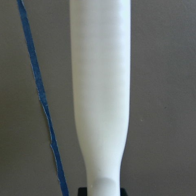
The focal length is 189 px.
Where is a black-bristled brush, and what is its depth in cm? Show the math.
Position in the image: (101, 82)
Edge pixels: (73, 98), (129, 98)
Size in pixels = 129 - 73 = 56 px
True size: about 3.5 cm
Distance = focal length * true size / size in pixels = 189 * 3.5 / 56 = 11.8 cm
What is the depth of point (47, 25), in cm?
24.6
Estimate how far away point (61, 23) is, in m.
0.243
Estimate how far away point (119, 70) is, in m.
0.110
